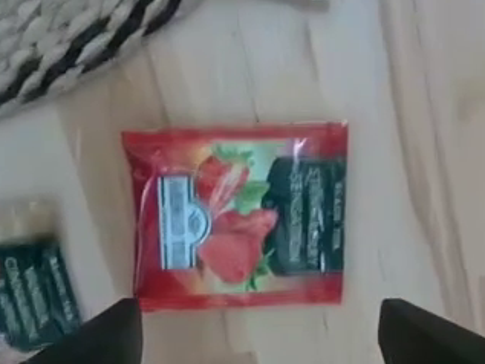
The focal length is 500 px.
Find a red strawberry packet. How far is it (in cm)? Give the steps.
Pixel: (237, 187)
Edge pixels: (136, 220), (343, 212)
Apparent size = sqrt((343 - 136)^2 + (220 - 212)^2) = 207 px
Real size ≈ 6.7 cm
Distance = focal length * real size / apparent size = 500 * 6.7 / 207 = 16.2 cm
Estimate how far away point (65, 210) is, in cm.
16.5
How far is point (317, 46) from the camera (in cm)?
15.6
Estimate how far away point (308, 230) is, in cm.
16.4
